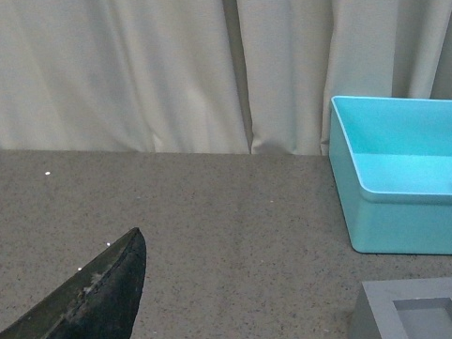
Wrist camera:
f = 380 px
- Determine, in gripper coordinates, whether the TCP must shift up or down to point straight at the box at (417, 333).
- Down.
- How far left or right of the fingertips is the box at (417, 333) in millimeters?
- 115 mm to the right.
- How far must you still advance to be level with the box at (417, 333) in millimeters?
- Approx. 112 mm.
